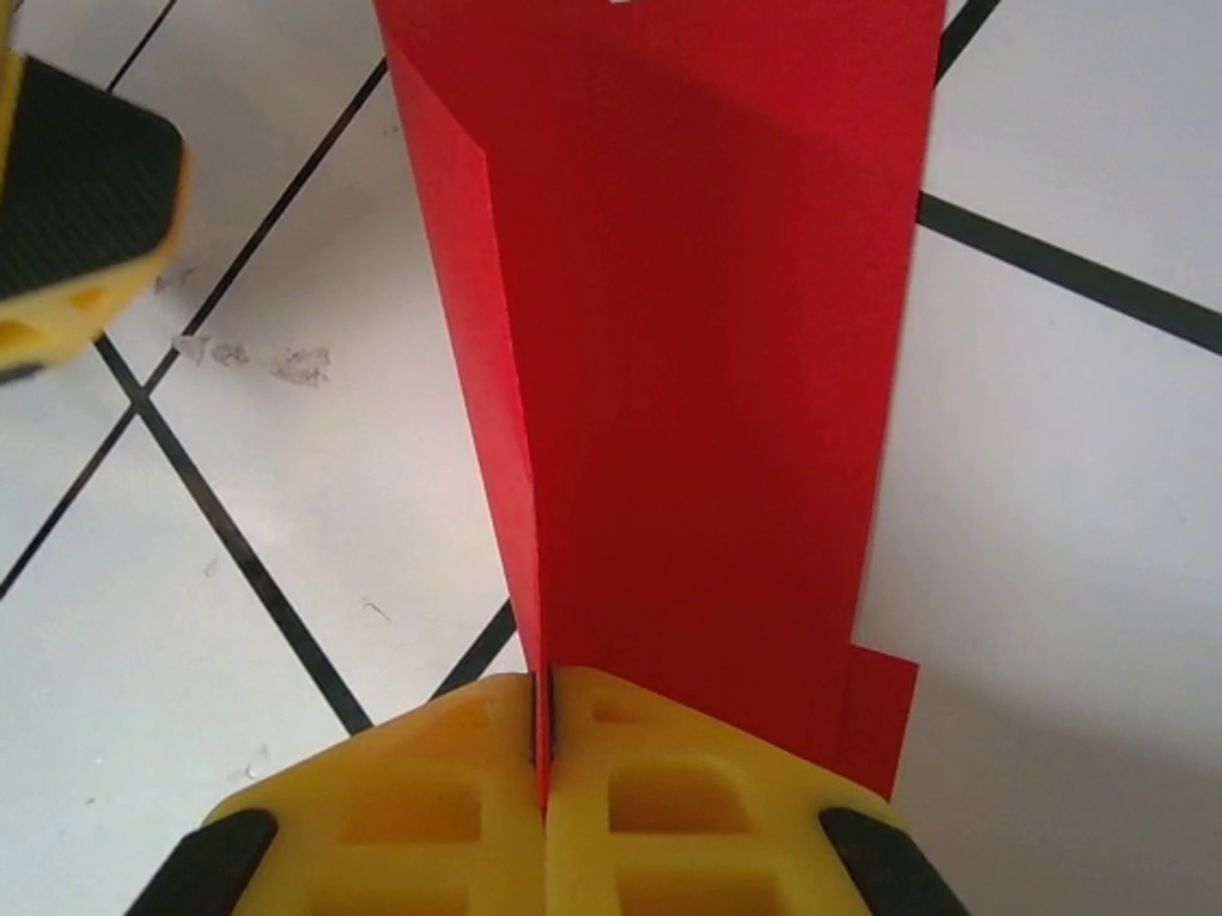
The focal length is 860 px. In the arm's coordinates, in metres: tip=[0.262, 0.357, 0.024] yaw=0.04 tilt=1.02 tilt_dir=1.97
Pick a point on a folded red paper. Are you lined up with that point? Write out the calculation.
Folded red paper: at (704, 309)
Spot straight below the gripper: (602, 730)
Gap right in the picture ≈ 0.021 m
Gap up in the picture ≈ 0.050 m
Picture right, in the arm's axes = (cos(yaw), sin(yaw)) = (cos(0.04), sin(0.04)) = (0.999, 0.040)
Picture up, in the arm's axes = (-sin(yaw), cos(yaw)) = (-0.040, 0.999)
Move = gap right × picture right + gap up × picture up = 0.021 × (0.999, 0.040) + 0.050 × (-0.040, 0.999) = (0.019, 0.051) m
New position = tip + move = (0.262, 0.357) + (0.019, 0.051) = (0.281, 0.408) m
Length of the move = √(0.019² + 0.051²) = 0.054 m
Lined up (within 0.02 m)? 0.054 ≥ 0.02, so no
